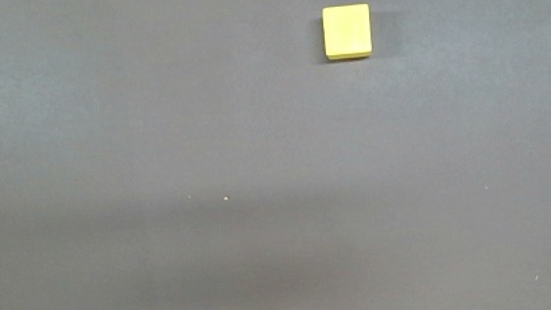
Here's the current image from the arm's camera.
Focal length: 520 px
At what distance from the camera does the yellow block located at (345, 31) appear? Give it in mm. 555 millimeters
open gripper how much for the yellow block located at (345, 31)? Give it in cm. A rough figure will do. 5 centimeters
